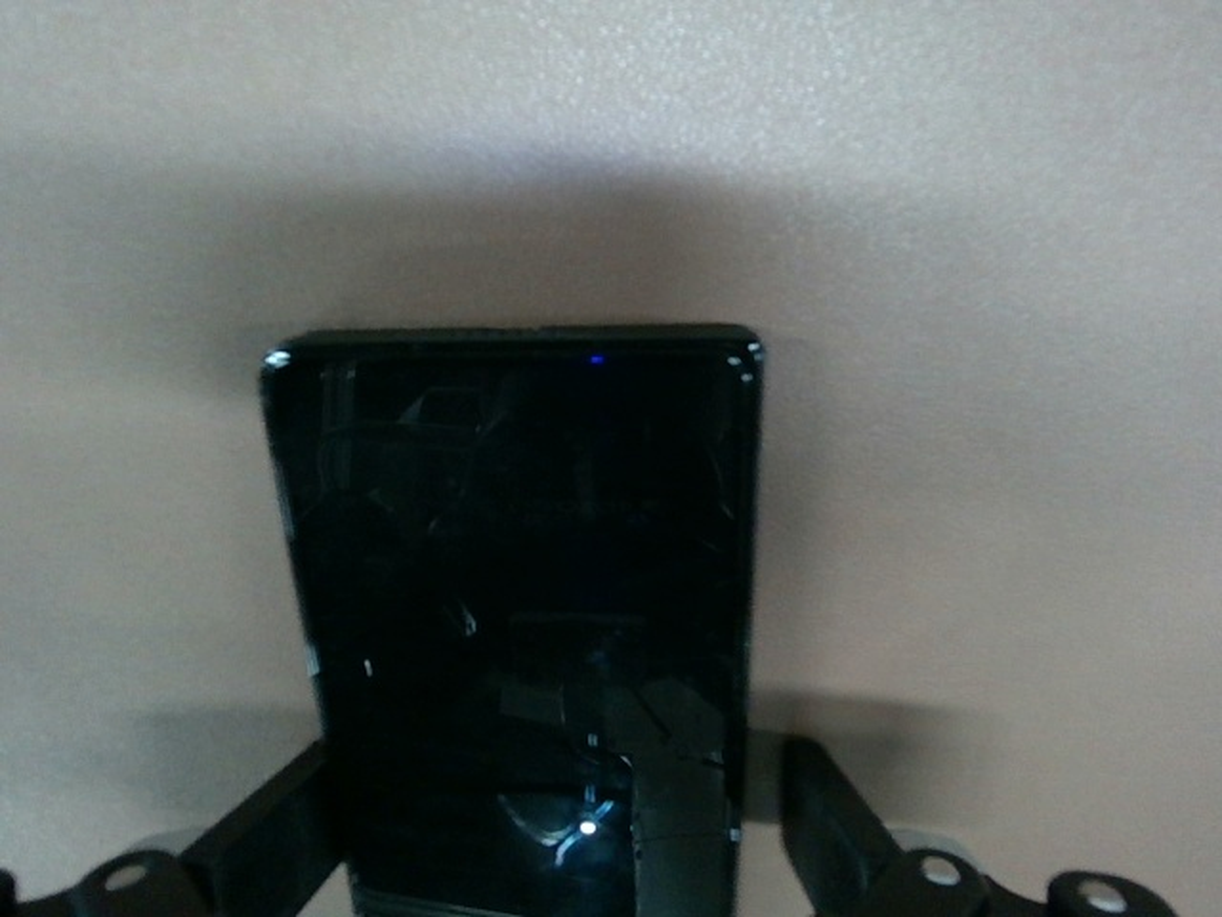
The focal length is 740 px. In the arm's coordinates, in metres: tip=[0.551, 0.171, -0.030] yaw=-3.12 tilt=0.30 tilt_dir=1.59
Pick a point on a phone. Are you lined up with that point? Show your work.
Phone: pixel (518, 572)
Where the gripper would land: (570, 746)
Offset right in the image ~ -0.004 m
Offset up in the image ~ 0.062 m
Image right, in the arm's axes = (cos(yaw), sin(yaw)) = (cos(-3.12), sin(-3.12)) = (-1.000, -0.022)
Image up, in the arm's axes = (-sin(yaw), cos(yaw)) = (0.022, -1.000)
Move = offset right * image right + offset up * image up = -0.004 * (-1.000, -0.022) + 0.062 * (0.022, -1.000) = (0.005, -0.062) m
Target = tip + move = (0.551, 0.171) + (0.005, -0.062) = (0.556, 0.109) m
Distance to move = sqrt(0.005**2 + (-0.062)**2) = 0.062 m
Lined up (within 0.02 m)? 0.062 >= 0.02, so no
